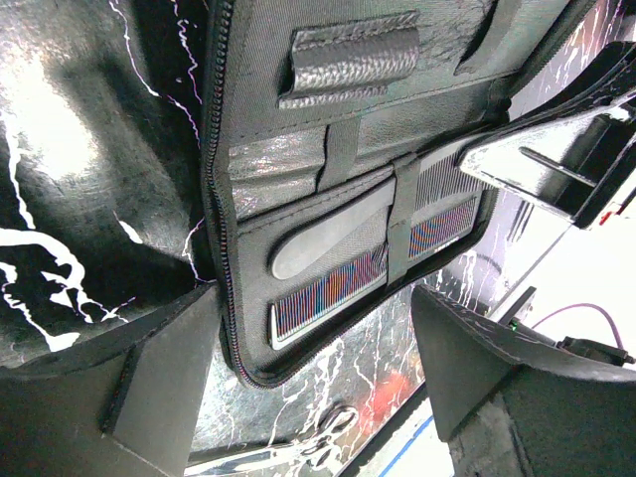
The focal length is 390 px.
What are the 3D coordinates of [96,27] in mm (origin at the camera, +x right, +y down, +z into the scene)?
(-54, -52, 93)

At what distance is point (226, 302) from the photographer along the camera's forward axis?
14.4 cm

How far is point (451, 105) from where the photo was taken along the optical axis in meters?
0.202

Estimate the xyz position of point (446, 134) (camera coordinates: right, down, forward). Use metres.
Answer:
(0.071, -0.060, 0.214)

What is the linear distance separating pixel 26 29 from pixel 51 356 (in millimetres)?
71

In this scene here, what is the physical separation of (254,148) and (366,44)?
0.161 ft

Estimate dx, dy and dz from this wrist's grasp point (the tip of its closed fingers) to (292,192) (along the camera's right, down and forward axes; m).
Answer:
(-0.009, -0.039, 0.003)

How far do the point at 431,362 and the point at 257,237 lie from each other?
7.6cm

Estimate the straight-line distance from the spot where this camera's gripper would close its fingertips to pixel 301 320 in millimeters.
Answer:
38

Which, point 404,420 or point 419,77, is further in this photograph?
point 404,420

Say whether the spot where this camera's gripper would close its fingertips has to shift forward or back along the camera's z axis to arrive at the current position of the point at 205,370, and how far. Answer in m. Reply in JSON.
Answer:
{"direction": "back", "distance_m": 0.020}

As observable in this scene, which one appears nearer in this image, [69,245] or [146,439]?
[146,439]

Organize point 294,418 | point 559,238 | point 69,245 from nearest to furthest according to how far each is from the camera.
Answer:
point 69,245 < point 294,418 < point 559,238

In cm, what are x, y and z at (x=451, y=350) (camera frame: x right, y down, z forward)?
(3.6, 2.9, 10.5)

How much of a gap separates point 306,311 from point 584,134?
184 millimetres

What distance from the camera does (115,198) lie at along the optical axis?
0.113m

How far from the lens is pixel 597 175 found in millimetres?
217

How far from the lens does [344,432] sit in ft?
1.002

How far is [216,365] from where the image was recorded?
17.1 cm

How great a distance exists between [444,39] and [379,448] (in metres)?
0.373

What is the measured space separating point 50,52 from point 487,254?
0.375 metres

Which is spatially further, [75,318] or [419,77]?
[419,77]

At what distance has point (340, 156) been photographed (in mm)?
159

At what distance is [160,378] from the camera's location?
0.094 meters

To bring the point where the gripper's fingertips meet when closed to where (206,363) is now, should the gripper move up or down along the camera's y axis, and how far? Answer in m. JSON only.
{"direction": "down", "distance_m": 0.022}

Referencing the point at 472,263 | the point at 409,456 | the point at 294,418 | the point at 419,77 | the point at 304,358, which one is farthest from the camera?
the point at 409,456

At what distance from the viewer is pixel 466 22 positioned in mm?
156
